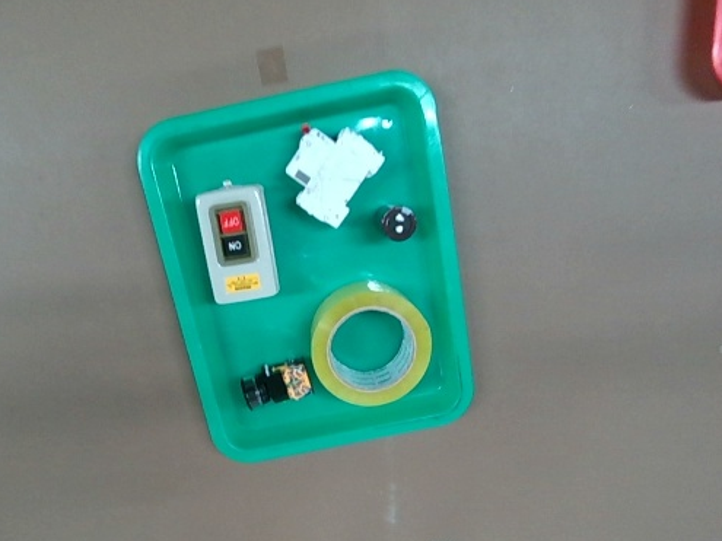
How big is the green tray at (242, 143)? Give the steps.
Real size ≈ 33.1 cm
Opposite edges: (278, 95), (350, 442)
Size in pixels = sqrt((350 - 278)^2 + (442 - 95)^2) = 354 px
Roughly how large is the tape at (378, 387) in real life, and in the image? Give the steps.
Real size ≈ 11.6 cm
Opposite edges: (371, 282), (371, 406)
Size in pixels = 406 - 282 = 124 px
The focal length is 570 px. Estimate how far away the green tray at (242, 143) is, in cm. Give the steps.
Depth = focal length * real size / size in pixels = 570 * 33.1 / 354 = 53.3 cm
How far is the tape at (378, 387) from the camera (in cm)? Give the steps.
Depth = focal length * real size / size in pixels = 570 * 11.6 / 124 = 53.3 cm
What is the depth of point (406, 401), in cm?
58.2
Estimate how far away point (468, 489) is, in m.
0.617
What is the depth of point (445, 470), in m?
0.611
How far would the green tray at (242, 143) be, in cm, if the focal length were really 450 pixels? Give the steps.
Depth = focal length * real size / size in pixels = 450 * 33.1 / 354 = 42.1 cm
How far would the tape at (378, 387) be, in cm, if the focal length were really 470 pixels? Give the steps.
Depth = focal length * real size / size in pixels = 470 * 11.6 / 124 = 44.0 cm
